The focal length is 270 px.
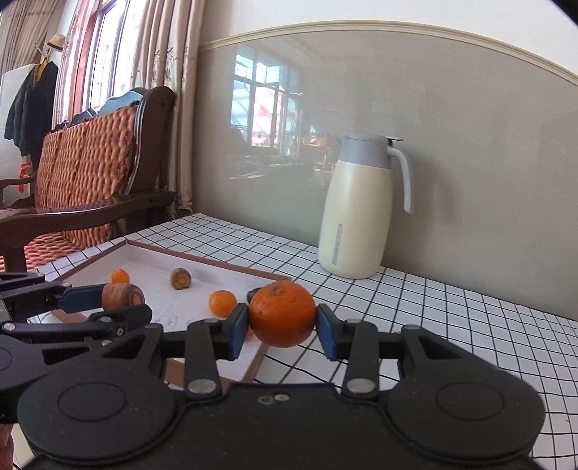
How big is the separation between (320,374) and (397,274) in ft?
1.11

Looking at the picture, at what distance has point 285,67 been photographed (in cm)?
59.1

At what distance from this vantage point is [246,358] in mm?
302

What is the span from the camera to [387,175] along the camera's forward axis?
0.45 m

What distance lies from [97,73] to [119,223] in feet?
5.72

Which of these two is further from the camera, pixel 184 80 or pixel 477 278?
pixel 184 80

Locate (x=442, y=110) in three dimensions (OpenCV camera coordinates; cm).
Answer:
(34.1, -28.7, 44.5)

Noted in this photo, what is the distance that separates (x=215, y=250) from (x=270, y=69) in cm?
49.7

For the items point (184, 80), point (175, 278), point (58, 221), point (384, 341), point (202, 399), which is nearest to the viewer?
point (202, 399)

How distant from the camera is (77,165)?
0.91 metres

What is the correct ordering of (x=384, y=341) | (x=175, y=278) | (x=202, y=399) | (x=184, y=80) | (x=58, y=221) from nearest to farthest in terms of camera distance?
(x=202, y=399) < (x=384, y=341) < (x=175, y=278) < (x=58, y=221) < (x=184, y=80)

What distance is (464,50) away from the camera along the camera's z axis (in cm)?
36.5

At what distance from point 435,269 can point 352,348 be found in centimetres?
57.4

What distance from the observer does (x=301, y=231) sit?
0.70 meters

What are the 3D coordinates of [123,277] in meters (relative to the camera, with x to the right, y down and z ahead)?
(-0.261, 0.052, 0.390)

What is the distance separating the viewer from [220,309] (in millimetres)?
359

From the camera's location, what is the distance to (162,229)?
66.7 centimetres

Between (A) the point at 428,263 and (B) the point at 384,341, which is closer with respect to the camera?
(B) the point at 384,341

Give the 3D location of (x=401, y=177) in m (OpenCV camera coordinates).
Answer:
(0.256, -0.145, 0.524)

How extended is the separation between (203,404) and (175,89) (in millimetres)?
904

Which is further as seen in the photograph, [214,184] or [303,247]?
[214,184]

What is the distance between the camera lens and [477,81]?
0.38m

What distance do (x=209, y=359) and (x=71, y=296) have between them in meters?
0.15
